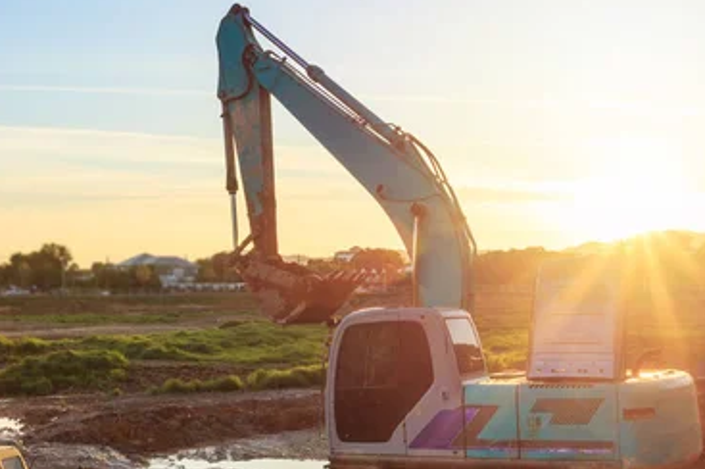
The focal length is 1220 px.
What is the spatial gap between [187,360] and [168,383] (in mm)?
10628

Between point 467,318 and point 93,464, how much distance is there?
11.8 metres

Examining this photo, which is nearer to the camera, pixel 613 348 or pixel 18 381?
pixel 613 348

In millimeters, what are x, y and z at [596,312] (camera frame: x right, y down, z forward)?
(2179, 699, 11068)

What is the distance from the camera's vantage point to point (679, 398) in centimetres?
1115

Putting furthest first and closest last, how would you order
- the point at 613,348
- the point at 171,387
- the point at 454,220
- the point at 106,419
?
1. the point at 171,387
2. the point at 106,419
3. the point at 454,220
4. the point at 613,348

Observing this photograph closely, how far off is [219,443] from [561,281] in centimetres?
1485

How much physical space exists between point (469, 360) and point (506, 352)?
34069 mm

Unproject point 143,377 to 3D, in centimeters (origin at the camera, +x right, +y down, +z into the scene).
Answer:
(-662, 453, 3817)

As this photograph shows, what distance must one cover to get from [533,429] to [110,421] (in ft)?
53.1

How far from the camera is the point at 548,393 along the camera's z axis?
1068 cm

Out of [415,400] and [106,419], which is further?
[106,419]

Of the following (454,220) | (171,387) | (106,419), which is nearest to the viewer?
(454,220)

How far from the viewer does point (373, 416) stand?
1150 cm

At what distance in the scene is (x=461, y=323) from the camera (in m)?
11.8

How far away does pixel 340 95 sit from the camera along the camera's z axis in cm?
1428

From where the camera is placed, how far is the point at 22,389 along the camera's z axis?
34.6 meters

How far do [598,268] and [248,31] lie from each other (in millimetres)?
5984

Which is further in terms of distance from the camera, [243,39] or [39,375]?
[39,375]

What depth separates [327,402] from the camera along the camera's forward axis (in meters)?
11.7

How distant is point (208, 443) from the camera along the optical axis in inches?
974

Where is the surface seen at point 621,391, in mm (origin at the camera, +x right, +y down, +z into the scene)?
(2262, 1322, 10413)

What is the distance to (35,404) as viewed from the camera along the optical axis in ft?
103
